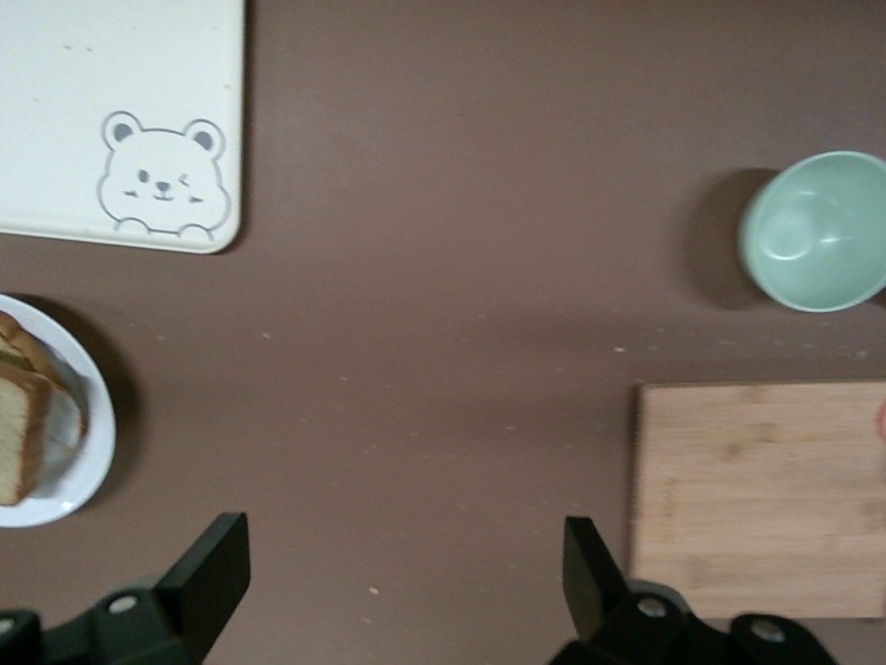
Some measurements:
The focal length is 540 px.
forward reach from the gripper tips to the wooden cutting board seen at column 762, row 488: 0.31 metres
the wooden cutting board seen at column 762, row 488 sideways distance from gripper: right by 0.30 metres
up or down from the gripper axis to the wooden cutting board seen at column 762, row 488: down
